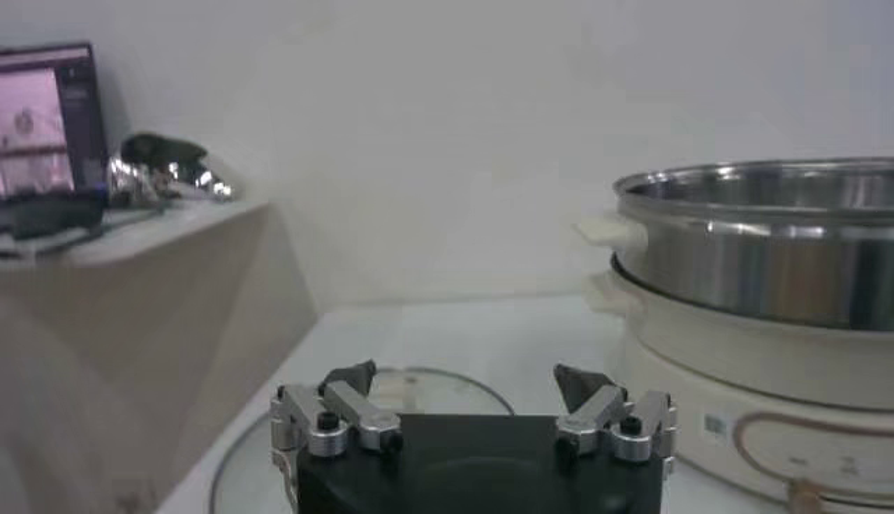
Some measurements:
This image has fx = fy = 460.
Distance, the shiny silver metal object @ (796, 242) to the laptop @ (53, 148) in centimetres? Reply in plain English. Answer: The distance from the shiny silver metal object @ (796, 242) to the laptop @ (53, 148) is 104.4 cm.
